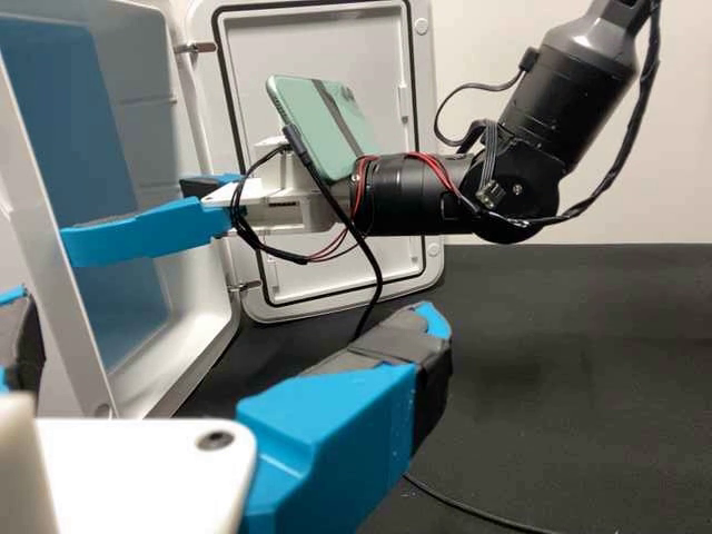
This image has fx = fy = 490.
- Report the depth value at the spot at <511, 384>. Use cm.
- It's about 43.7 centimeters away.
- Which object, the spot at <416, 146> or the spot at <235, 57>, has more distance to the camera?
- The spot at <416, 146> sits farther back.
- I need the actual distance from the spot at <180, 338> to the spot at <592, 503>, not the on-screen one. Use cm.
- Estimated: 38.9 centimeters.
